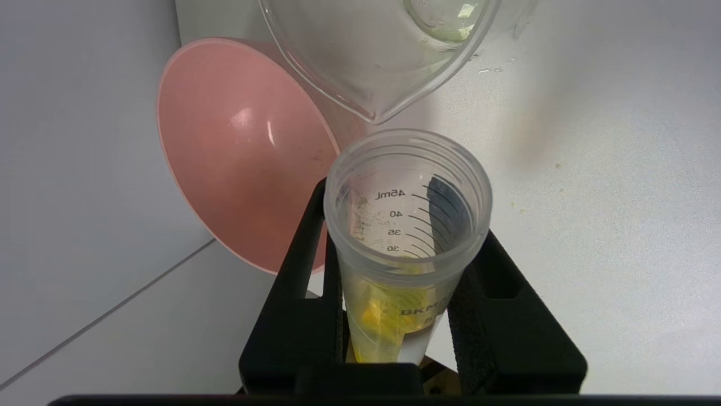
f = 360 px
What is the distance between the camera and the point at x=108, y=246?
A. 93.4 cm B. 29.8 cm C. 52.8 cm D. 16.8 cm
B. 29.8 cm
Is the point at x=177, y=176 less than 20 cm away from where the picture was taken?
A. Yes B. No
B. No
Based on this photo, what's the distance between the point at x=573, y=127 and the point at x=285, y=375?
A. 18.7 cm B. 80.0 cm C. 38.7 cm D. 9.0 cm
A. 18.7 cm
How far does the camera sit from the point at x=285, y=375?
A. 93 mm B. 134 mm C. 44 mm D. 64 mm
D. 64 mm
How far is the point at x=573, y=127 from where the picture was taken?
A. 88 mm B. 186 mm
B. 186 mm
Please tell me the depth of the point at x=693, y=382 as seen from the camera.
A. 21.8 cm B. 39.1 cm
A. 21.8 cm
